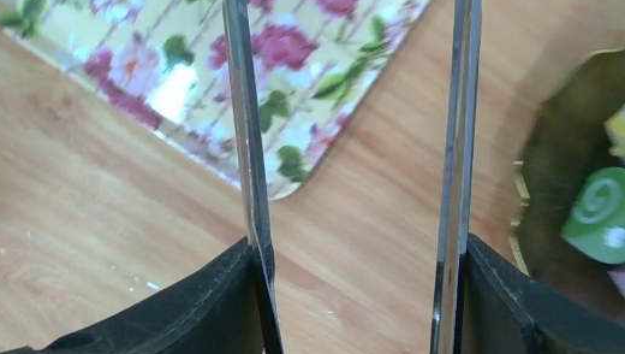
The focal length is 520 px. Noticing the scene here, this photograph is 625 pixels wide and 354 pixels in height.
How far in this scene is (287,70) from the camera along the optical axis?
0.336 m

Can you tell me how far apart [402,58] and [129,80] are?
6.89 inches

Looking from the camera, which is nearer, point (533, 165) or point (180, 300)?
point (180, 300)

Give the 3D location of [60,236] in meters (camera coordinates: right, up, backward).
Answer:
(-0.155, -0.037, -0.335)

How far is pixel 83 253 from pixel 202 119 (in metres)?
0.112

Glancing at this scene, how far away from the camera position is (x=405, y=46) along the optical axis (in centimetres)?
34.4

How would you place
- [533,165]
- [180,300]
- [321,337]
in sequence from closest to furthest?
[180,300] < [533,165] < [321,337]

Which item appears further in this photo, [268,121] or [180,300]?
[268,121]

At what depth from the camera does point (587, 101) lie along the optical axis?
331 mm

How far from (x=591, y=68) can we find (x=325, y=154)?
0.600 feet

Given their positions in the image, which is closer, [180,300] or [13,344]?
[180,300]

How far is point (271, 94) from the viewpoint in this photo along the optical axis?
0.336 m

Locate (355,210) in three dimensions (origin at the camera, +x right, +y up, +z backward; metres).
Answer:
(0.030, -0.022, -0.346)

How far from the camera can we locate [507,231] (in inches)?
13.90

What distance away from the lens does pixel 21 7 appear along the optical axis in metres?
0.326

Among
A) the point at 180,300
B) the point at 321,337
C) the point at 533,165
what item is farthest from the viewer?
the point at 321,337

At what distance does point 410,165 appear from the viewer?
347 mm

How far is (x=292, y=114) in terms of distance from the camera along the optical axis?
0.338 m

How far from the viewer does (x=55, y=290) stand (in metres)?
0.336

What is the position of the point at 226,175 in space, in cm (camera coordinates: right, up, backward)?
(-5.2, 0.1, -32.5)

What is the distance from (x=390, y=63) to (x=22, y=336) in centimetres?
29.1
